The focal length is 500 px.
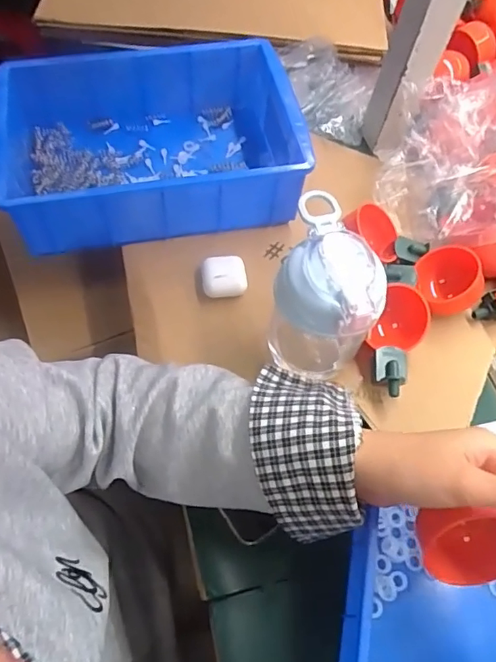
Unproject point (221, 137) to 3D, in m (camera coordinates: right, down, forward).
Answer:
(-0.032, -0.236, 0.613)

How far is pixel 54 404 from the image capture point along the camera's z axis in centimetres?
34.4

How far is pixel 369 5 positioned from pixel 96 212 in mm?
938

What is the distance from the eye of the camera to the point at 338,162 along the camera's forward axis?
60.0 centimetres

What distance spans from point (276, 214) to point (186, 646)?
0.503 meters

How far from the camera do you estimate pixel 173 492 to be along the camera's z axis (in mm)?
389

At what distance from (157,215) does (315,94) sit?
299 mm

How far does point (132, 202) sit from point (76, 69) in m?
0.212

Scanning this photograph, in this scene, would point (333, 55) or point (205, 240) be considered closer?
point (205, 240)

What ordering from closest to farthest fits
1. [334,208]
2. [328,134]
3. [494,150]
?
[334,208], [494,150], [328,134]

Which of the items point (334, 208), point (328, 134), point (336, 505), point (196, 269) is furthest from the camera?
point (328, 134)

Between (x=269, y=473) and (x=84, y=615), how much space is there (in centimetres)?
14.2

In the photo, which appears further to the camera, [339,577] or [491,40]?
[491,40]

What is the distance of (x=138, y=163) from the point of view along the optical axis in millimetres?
575

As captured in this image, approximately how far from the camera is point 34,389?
1.068 ft

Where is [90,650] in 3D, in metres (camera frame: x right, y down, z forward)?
(-0.093, 0.189, 0.297)

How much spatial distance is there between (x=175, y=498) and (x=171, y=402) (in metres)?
0.083

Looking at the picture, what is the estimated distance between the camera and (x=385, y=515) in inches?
15.89

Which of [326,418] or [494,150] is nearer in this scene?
[326,418]

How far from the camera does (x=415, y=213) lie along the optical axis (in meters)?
0.523

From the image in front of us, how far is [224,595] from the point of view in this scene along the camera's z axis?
37.8 centimetres

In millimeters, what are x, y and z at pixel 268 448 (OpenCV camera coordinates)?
(13, 77, 329)

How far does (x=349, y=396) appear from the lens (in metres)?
0.376
